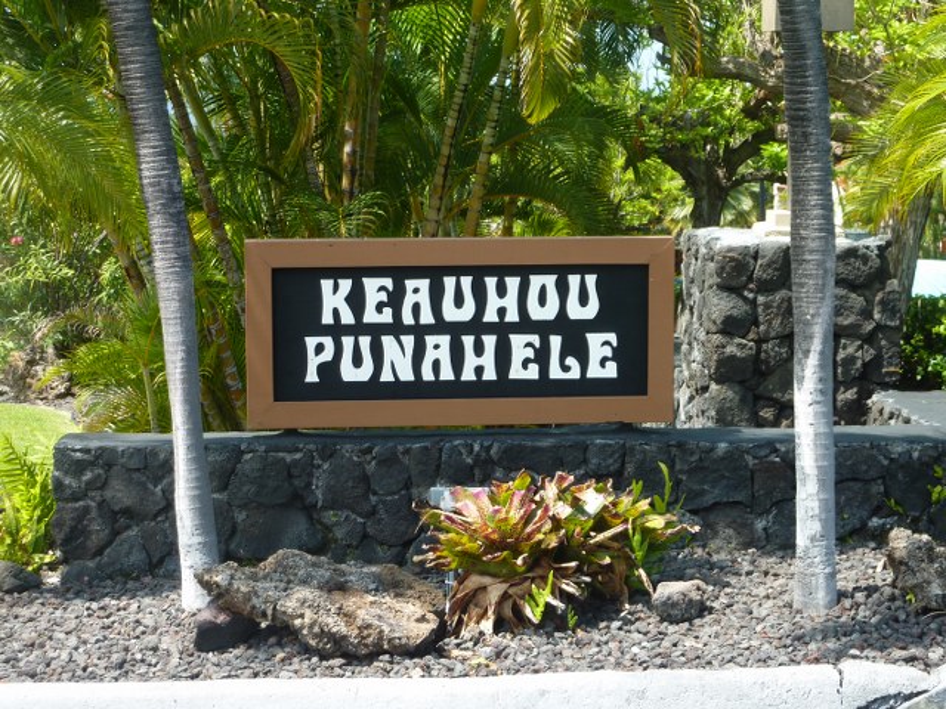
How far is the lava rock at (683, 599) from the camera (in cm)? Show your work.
Edge pixels: (651, 600), (706, 600)
Actual span: about 25.4 cm
Apparent span = 706 - 651 = 55 px
Focal length: about 2130 px
Depth = focal length * actual span / apparent span = 2130 * 25.4 / 55 = 983.7 cm
